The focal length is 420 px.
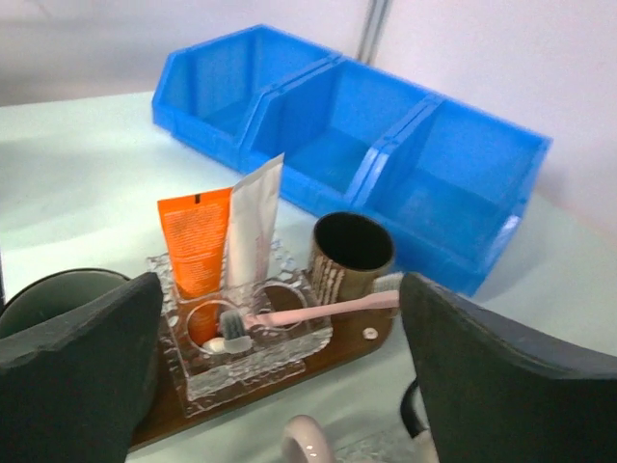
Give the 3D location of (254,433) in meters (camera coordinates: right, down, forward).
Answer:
(-0.042, 0.156, 0.316)

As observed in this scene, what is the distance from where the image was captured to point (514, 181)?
0.542m

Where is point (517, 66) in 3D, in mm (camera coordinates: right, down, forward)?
(326, -259, 669)

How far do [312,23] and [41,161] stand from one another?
56.7 cm

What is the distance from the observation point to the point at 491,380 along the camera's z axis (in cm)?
8.8

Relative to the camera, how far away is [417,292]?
0.133 m

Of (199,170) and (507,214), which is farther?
(199,170)

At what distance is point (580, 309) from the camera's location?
0.479m

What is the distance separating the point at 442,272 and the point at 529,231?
200 millimetres

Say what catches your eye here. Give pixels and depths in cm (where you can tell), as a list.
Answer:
- dark mug (57,289): 25.8 cm
- clear holder (254,370)
- pale mug (304,431): 25.0 cm

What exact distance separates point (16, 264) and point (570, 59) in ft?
2.441

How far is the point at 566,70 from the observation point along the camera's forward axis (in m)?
0.614

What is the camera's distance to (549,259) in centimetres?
53.2

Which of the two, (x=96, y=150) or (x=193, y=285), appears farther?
(x=96, y=150)

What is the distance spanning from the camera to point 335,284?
1.066ft

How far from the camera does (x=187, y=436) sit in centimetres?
30.5

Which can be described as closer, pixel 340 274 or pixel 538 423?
pixel 538 423
